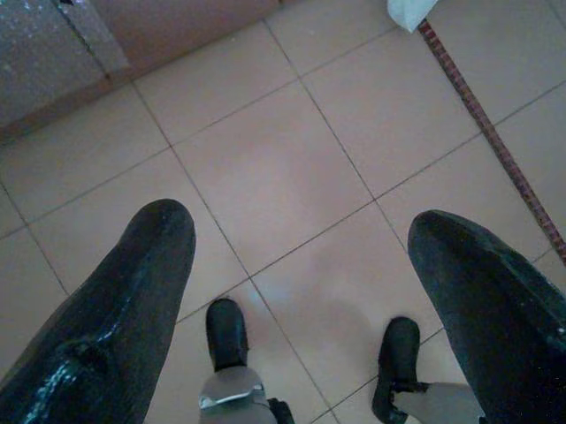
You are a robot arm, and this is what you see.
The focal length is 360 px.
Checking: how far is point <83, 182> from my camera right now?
67.3 centimeters

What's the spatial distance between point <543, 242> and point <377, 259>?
36.5 centimeters

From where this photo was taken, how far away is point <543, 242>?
74.9 centimeters

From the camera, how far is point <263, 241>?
69.4 centimeters

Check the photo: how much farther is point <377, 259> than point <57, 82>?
14.3 centimeters

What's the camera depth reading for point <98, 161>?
67.9 centimeters

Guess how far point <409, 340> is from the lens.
67.3 centimeters

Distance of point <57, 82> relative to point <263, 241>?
43.6 centimeters

